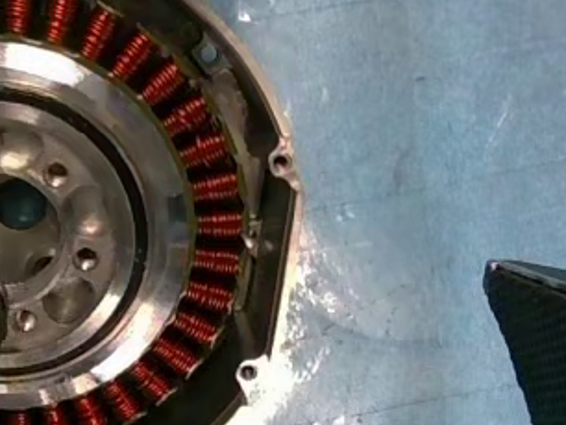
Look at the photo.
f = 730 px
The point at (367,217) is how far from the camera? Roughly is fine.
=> 6 in
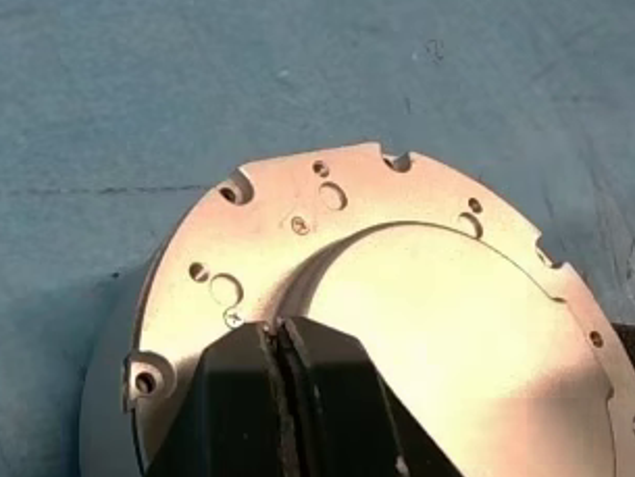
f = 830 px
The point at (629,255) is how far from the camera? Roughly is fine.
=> 10 in
